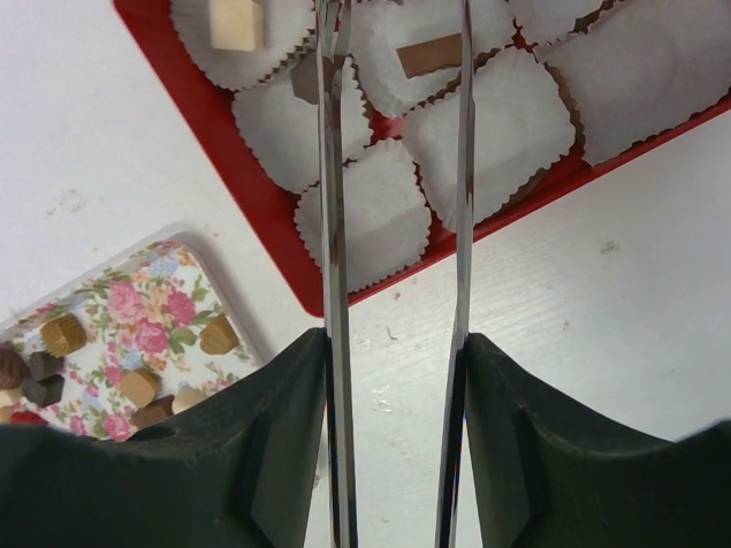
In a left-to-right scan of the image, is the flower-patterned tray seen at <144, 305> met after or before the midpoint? Before.
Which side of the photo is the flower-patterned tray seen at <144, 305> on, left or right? Left.
